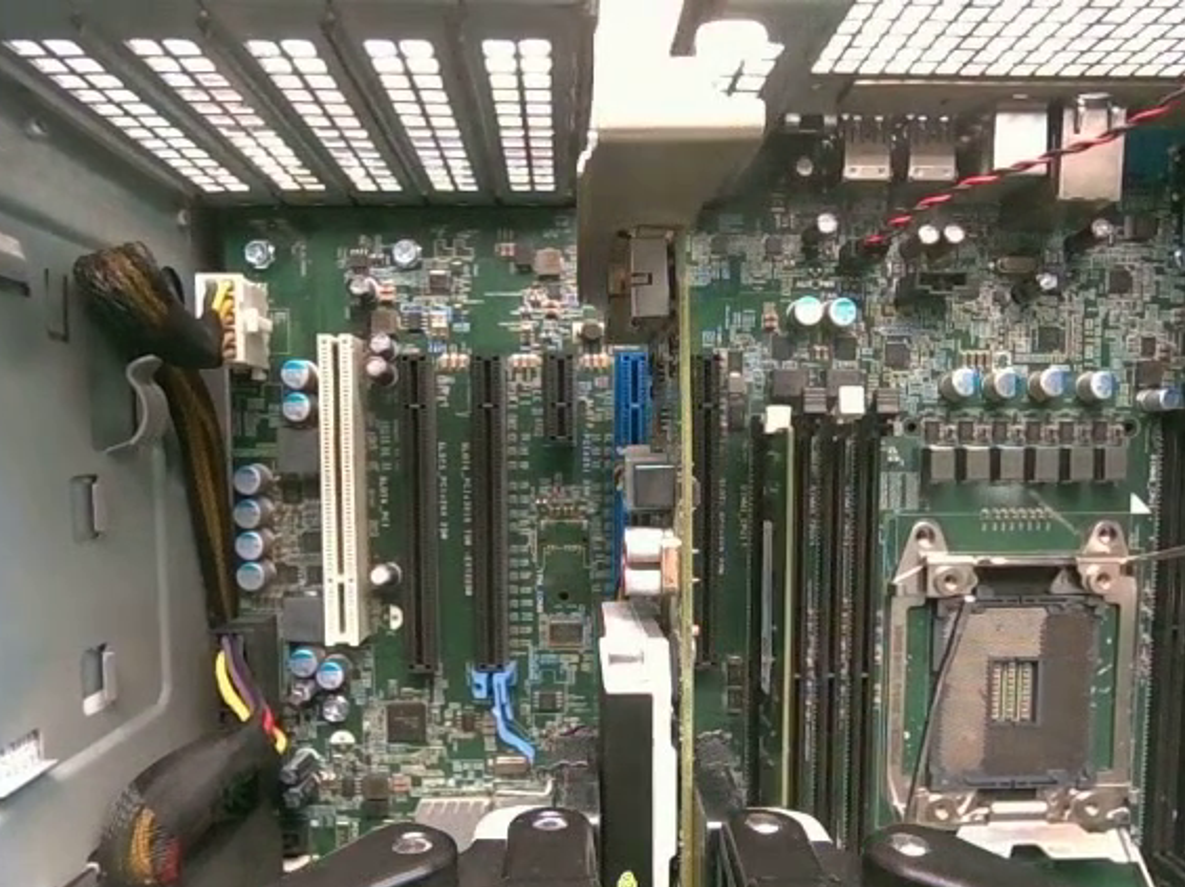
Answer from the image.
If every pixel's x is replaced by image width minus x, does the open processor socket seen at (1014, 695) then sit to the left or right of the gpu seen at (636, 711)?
left
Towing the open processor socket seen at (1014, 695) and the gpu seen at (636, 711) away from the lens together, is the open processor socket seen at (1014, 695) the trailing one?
no
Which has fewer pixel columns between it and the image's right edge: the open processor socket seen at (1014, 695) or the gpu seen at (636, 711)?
the open processor socket
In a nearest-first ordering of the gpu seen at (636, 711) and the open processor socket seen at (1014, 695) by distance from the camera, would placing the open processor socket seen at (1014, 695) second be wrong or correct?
correct
